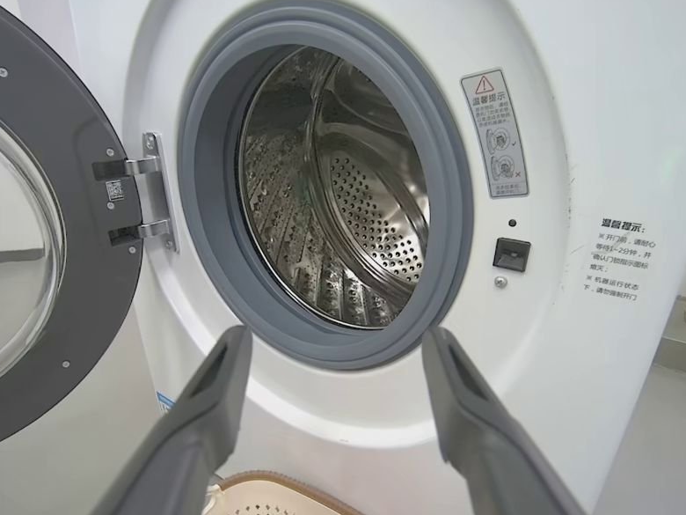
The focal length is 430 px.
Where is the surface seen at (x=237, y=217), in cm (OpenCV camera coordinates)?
(-13.3, -5.0, 54.6)

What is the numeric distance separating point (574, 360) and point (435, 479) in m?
0.180

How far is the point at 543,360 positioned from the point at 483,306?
0.058 m

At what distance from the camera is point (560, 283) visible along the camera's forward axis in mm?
280

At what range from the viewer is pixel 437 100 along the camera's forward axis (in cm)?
31.0

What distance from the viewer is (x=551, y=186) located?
283 millimetres

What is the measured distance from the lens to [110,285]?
479mm

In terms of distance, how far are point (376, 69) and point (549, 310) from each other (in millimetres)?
206

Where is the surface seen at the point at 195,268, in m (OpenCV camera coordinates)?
(-0.184, 0.014, 0.530)

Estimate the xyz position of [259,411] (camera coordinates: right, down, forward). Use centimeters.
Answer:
(-10.1, 18.5, 50.2)

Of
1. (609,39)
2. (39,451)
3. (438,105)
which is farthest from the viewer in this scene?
(39,451)

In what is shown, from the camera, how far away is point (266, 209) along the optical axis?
60.7cm

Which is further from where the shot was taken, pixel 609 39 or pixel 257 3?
pixel 257 3

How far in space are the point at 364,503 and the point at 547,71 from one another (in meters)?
0.431

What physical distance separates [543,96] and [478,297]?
141 millimetres

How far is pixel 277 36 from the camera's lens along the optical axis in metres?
0.363

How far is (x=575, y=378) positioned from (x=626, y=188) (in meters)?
0.126

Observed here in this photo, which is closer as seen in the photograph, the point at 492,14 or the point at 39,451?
the point at 492,14

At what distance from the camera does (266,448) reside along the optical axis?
1.699 feet

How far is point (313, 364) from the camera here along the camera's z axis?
45.9cm

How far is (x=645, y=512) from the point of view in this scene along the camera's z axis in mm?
616

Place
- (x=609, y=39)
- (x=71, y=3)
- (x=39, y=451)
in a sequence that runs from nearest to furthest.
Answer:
(x=609, y=39)
(x=71, y=3)
(x=39, y=451)

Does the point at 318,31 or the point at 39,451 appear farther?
the point at 39,451
